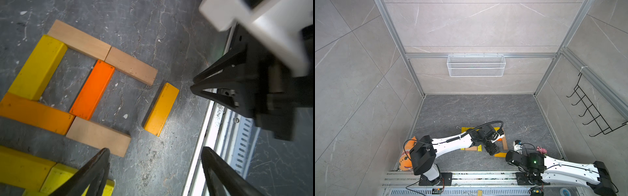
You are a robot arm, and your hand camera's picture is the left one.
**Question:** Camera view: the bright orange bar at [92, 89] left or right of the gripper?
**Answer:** left

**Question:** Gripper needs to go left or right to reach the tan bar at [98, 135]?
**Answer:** left

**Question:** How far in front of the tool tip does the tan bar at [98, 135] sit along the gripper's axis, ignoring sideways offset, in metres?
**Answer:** 0.060 metres

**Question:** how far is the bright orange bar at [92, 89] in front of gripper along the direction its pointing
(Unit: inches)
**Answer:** 3.7 inches

